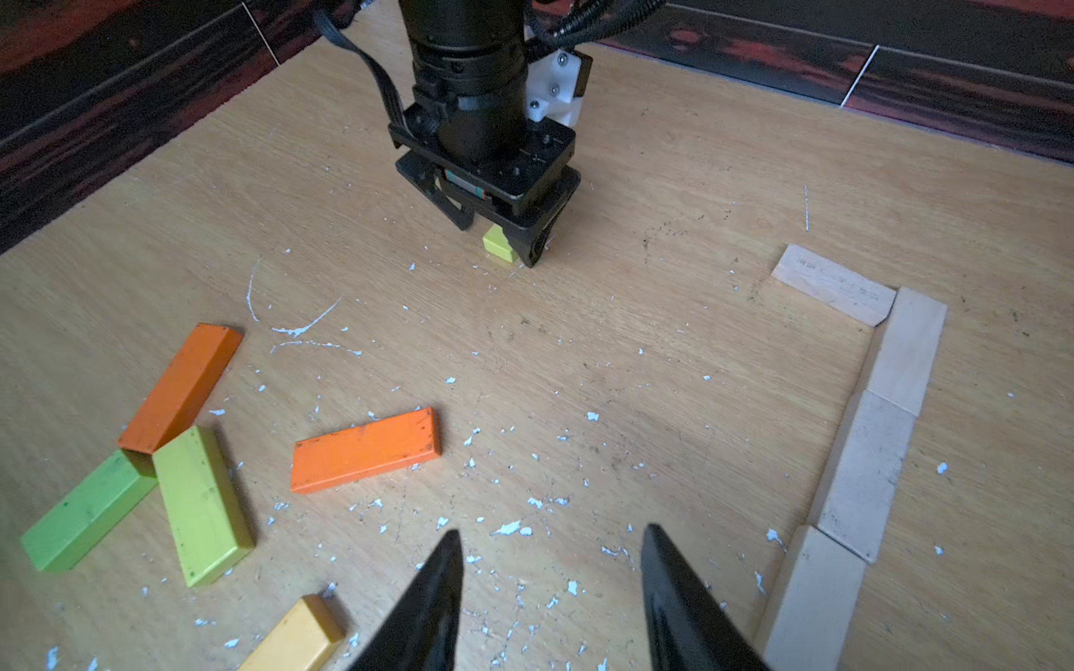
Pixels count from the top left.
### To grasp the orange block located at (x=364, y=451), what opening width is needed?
Roughly 0.031 meters.

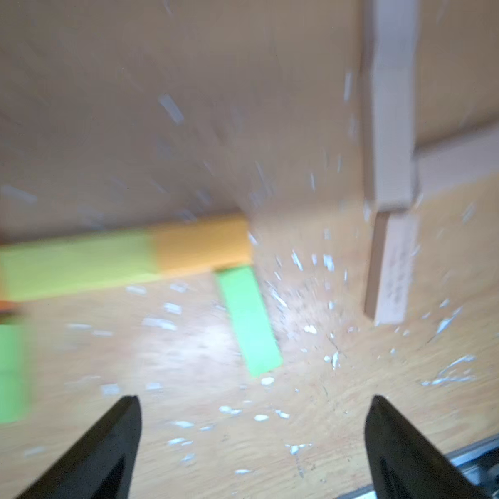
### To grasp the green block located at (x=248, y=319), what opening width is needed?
Roughly 0.026 meters.

